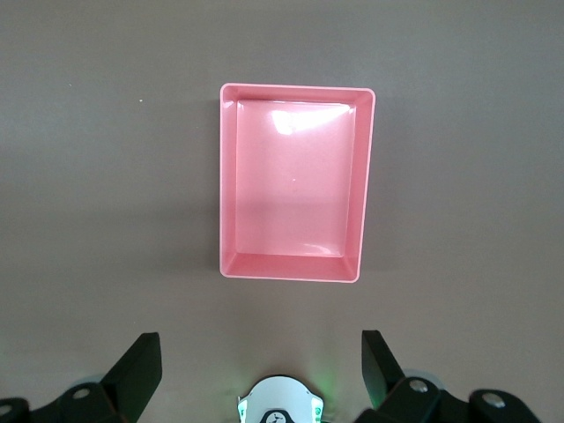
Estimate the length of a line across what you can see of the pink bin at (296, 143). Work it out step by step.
Real size ≈ 32.6 cm
Edge pixels: (290, 278), (298, 86)
Size in pixels = √((298 − 290)² + (278 − 86)²) = 192 px
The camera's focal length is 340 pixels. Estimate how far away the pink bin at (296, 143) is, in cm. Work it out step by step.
Distance = focal length × real size ÷ size in pixels = 340 × 32.6 ÷ 192 = 57.7 cm
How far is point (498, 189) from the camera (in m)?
0.645
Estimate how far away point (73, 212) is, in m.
0.677
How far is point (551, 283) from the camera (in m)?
0.683
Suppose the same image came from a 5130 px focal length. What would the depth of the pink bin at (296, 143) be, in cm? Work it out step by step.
Distance = focal length × real size ÷ size in pixels = 5130 × 32.6 ÷ 192 = 871.0 cm
